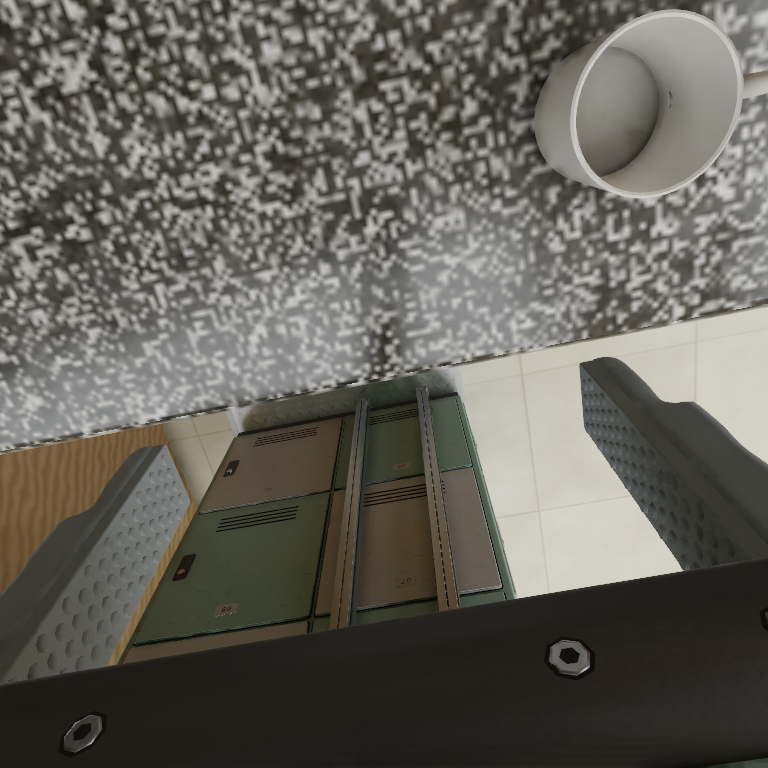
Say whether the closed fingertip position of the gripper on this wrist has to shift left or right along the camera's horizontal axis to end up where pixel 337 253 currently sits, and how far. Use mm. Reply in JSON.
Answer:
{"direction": "left", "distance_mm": 33}

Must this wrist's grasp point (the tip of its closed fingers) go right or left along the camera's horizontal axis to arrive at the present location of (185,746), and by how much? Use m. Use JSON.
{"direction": "left", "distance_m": 0.017}

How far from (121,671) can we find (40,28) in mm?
448

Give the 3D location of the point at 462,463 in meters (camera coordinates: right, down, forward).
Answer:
(0.144, 0.146, 1.030)

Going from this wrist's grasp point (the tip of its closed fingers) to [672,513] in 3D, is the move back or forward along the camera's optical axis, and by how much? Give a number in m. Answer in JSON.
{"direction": "back", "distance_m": 0.051}

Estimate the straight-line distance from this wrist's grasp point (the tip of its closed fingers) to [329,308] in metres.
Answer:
0.30

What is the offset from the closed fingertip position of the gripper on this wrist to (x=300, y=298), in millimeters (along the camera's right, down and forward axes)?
(-63, -81, 288)

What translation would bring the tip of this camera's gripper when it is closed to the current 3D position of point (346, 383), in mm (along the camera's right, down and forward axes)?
(-29, -14, 319)

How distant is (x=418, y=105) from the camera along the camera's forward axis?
1.259ft

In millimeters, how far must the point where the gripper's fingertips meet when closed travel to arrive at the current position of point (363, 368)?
313

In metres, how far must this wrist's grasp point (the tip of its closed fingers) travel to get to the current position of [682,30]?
0.30

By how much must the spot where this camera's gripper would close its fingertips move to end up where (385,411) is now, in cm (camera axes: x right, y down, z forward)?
(0.6, 4.9, 114.0)

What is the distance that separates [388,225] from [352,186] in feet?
0.12

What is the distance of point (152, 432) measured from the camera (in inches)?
58.21

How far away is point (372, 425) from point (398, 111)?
0.90 meters

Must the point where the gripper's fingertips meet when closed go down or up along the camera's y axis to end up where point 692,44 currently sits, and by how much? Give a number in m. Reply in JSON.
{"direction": "up", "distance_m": 0.201}

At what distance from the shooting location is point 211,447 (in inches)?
62.27

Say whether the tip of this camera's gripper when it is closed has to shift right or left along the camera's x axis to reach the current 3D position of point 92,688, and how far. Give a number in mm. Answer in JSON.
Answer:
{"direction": "left", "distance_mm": 30}

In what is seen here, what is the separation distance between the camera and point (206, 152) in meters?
0.40

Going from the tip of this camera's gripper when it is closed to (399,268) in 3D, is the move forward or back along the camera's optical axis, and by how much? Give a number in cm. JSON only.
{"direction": "forward", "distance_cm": 27.7}
